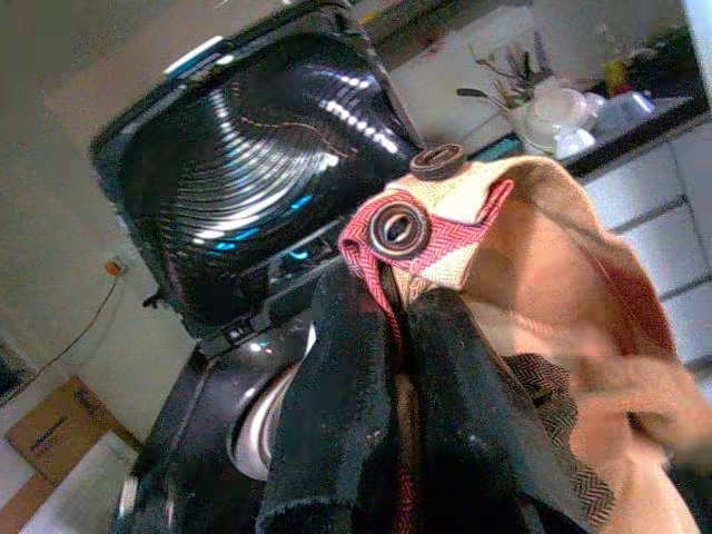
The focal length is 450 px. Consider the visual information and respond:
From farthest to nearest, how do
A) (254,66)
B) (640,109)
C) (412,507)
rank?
1. (640,109)
2. (254,66)
3. (412,507)

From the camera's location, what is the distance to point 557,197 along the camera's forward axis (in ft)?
0.330

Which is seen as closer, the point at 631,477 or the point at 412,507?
the point at 412,507

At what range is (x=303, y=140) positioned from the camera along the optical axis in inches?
27.46

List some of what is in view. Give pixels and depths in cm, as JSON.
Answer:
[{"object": "tan garment", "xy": [533, 244], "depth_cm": 10.9}]

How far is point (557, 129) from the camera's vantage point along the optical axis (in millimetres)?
1255

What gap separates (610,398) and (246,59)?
2.250ft

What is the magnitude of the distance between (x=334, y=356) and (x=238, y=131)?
2.244 feet

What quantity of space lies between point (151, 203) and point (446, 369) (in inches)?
29.62

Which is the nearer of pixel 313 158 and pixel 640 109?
pixel 313 158

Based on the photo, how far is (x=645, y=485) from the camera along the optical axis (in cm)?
10.4

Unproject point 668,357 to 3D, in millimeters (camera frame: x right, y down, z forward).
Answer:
(79, 25, 113)

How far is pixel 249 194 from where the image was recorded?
71.0cm

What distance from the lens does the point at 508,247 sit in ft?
0.354

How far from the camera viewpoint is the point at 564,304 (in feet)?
0.375

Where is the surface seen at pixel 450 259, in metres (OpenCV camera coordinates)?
(0.017, 0.000, 0.080)

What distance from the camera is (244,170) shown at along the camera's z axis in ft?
2.309

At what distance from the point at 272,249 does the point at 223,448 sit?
306 millimetres
